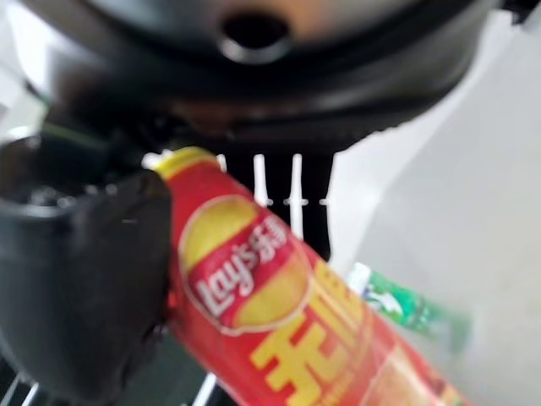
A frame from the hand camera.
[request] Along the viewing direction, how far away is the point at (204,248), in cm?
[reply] The camera is 7 centimeters from the point at (204,248).
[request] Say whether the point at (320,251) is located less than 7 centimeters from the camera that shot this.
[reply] No.
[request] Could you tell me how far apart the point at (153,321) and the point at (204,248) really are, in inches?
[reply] It's about 1 inch.
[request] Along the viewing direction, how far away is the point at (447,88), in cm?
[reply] 6 centimeters, roughly.
